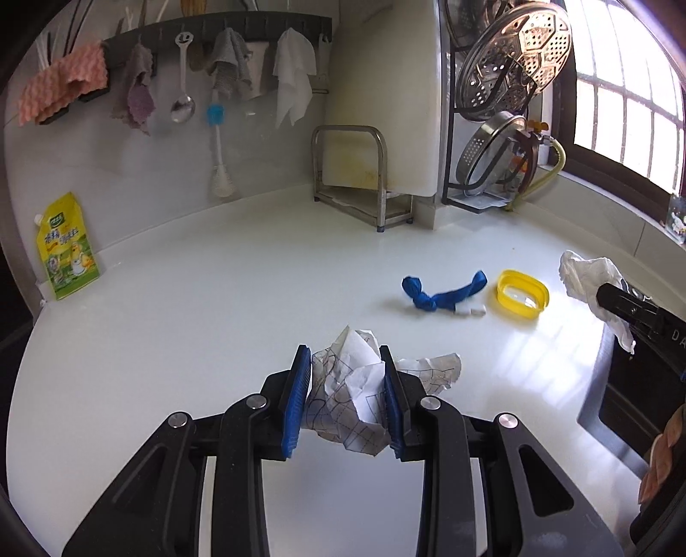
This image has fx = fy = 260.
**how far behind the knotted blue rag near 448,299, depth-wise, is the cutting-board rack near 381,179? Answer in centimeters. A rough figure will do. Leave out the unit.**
11

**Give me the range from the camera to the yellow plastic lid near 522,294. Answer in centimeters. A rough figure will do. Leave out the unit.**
28

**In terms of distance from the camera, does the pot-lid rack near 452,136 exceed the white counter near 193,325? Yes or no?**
yes

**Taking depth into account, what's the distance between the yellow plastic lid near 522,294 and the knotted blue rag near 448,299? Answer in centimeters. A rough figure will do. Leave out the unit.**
12

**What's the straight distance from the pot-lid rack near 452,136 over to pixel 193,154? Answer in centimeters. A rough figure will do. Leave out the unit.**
45

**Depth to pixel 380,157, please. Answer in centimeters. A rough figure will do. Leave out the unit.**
35

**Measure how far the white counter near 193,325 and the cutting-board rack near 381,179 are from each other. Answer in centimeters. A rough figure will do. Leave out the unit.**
32

